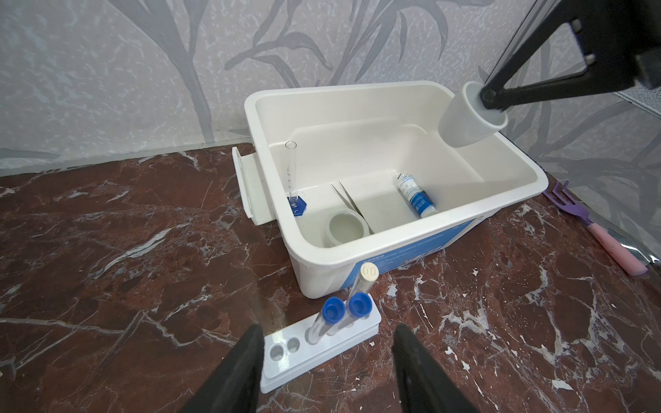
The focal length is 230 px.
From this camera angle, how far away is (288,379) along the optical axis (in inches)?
10.51

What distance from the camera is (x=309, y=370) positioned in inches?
10.96

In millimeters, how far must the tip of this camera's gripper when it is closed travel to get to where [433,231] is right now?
156

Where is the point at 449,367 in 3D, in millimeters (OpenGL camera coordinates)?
(158, -198, -303)

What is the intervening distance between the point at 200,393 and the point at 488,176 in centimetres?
39.5

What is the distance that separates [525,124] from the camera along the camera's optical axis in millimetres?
673

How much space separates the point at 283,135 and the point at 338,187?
15.2 cm

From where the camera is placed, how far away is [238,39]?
0.397 metres

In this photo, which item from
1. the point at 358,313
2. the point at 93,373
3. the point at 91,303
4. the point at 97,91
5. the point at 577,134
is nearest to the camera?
the point at 358,313

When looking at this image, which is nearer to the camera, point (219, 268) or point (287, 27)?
point (219, 268)

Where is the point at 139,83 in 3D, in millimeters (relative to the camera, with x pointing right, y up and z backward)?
(-315, 190, -384)

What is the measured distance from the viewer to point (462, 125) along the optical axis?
0.614 feet

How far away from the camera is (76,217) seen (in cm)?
34.5

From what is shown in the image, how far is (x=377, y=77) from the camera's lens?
1.838ft

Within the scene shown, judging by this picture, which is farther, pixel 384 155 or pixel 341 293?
pixel 384 155

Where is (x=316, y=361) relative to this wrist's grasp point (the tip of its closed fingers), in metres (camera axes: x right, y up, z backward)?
(-0.014, -0.123, -0.183)

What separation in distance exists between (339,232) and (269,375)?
19.6 cm

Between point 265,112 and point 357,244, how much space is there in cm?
21.4

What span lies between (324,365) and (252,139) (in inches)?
10.33

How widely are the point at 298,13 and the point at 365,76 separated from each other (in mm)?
200

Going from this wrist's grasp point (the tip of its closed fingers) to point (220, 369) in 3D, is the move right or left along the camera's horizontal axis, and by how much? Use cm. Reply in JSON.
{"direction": "left", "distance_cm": 3.2}

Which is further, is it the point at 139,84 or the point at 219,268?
the point at 139,84

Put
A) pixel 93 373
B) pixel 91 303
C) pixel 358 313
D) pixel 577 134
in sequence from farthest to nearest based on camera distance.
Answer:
1. pixel 577 134
2. pixel 91 303
3. pixel 93 373
4. pixel 358 313

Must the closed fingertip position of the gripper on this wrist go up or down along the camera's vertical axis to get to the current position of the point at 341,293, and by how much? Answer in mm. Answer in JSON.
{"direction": "down", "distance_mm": 68}

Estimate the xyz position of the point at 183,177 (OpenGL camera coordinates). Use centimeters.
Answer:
(-26.2, 4.7, -41.6)

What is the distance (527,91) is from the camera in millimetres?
171

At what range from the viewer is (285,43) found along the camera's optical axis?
1.415 ft
